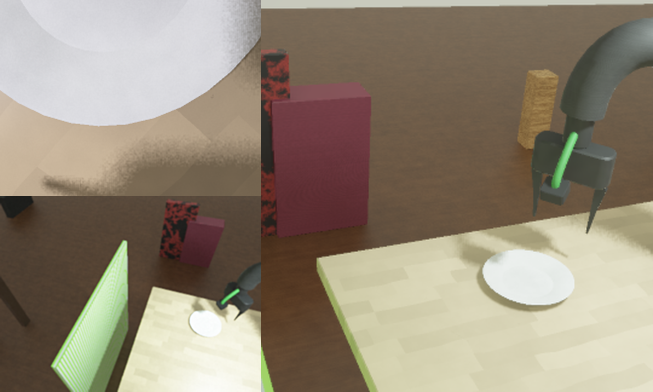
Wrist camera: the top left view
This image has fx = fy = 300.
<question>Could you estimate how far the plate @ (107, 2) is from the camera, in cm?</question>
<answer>Roughly 15.5 cm from the viewpoint.</answer>
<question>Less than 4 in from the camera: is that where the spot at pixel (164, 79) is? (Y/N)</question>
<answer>N</answer>
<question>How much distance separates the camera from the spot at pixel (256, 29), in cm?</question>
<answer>Close to 15.6 cm.</answer>
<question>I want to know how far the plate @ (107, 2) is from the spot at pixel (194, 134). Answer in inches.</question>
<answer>Close to 3.4 in.</answer>
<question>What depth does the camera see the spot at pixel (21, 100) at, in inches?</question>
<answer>I'd estimate 5.7 in.</answer>
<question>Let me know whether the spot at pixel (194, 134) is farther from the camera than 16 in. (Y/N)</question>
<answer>N</answer>
